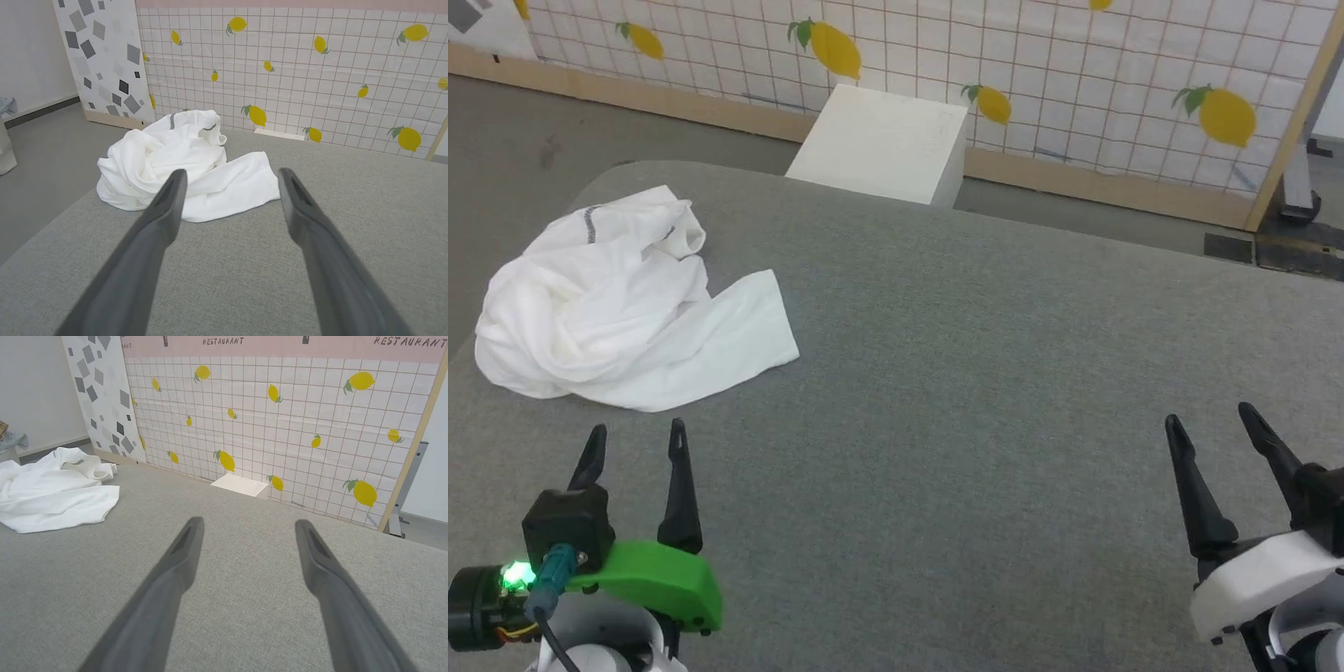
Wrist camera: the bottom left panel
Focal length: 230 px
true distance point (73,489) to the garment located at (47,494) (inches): 2
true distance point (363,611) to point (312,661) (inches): 7
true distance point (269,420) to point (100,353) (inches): 38
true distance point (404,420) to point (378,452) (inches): 5
